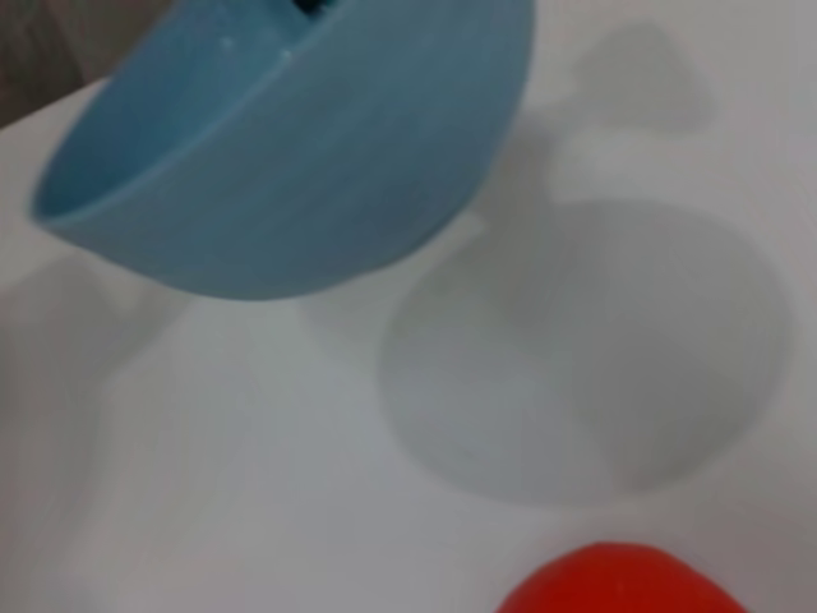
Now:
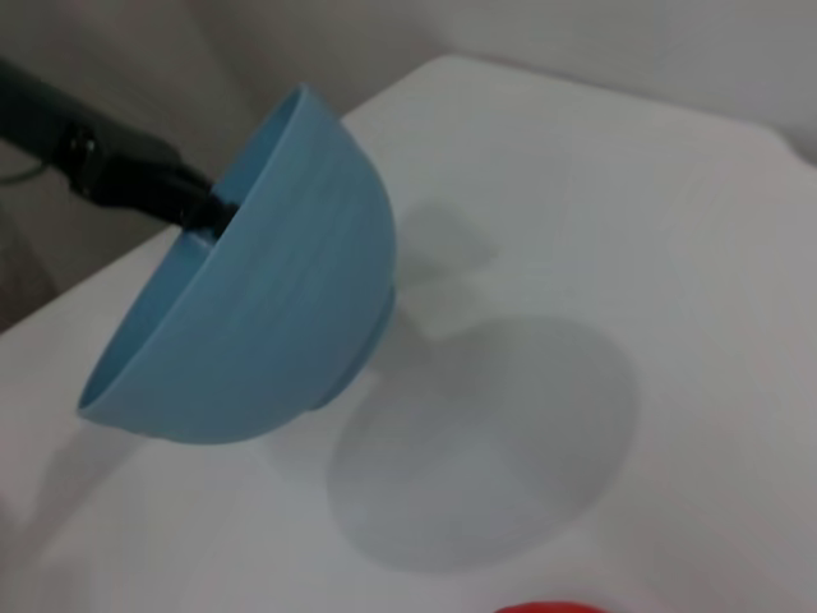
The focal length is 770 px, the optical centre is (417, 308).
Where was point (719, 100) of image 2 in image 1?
out of view
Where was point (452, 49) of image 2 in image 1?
out of view
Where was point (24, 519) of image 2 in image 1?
[41, 335]
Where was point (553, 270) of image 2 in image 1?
[701, 128]
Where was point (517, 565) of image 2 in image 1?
[643, 483]
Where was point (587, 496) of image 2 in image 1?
[739, 413]
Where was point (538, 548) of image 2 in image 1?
[671, 467]
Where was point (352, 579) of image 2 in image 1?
[431, 465]
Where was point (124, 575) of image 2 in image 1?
[156, 417]
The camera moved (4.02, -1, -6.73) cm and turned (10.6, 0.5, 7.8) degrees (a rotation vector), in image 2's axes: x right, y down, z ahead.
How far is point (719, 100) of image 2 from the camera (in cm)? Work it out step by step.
Match in image 1: out of view, so can't triangulate
Depth by eye ≈ 47.8 cm
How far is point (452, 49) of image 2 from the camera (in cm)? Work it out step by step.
Match in image 1: out of view, so can't triangulate
Depth by eye ≈ 69.9 cm
